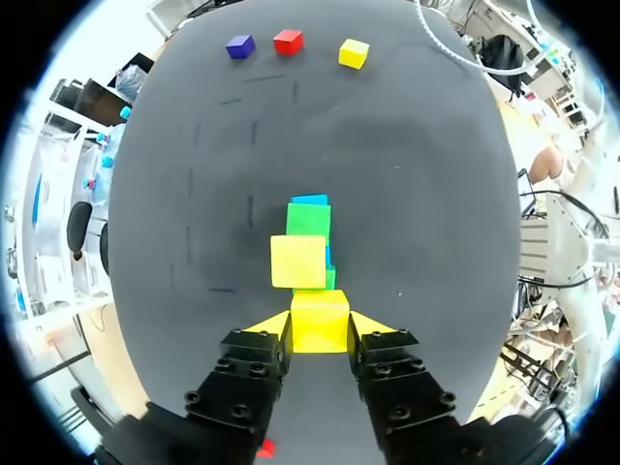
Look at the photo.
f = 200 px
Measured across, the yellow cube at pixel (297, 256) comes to 31 millimeters.
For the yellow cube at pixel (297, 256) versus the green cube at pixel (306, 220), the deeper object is the green cube.
